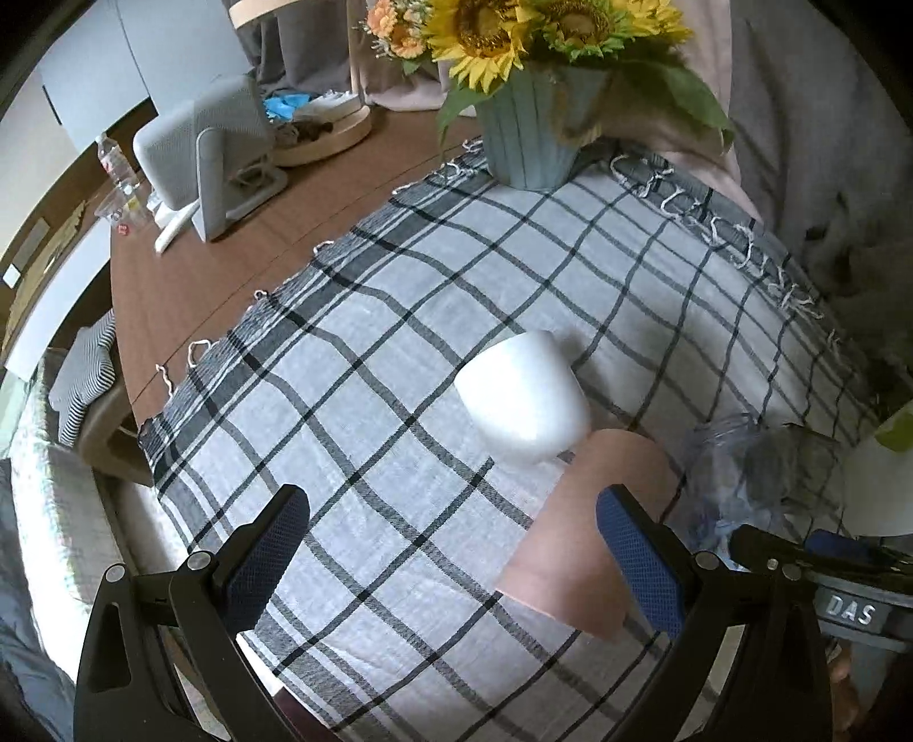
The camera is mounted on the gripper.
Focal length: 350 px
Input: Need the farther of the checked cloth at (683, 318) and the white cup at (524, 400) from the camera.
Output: checked cloth
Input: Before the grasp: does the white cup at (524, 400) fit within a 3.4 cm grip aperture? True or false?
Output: false
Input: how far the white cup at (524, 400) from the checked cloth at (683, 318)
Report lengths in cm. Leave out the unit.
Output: 20.2
